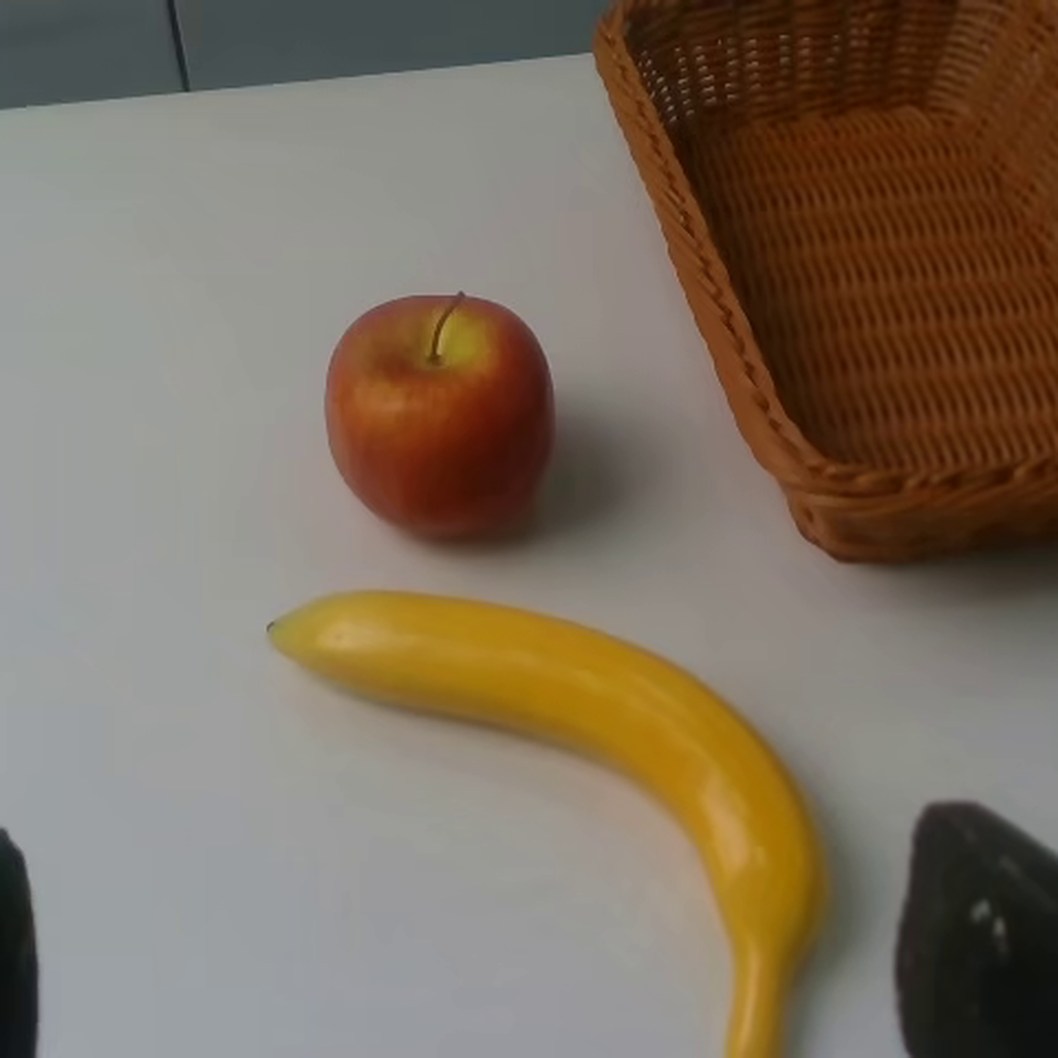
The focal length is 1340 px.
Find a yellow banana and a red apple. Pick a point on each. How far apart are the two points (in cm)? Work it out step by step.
Yellow banana: pixel (591, 713), depth ≈ 40.8 cm
Red apple: pixel (441, 419), depth ≈ 43.0 cm
Difference in the image plane ≈ 10.2 cm
Depth difference = 43.0 - 40.8 = 2.2 cm
Distance = √(difference in the image plane² + depth difference²) = √(10.2² + 2.2²) = 10.4 cm
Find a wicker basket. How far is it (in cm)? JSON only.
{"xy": [867, 265], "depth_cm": 54.9}
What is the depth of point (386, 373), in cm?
44.0
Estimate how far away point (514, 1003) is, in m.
0.378
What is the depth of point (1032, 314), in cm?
53.0
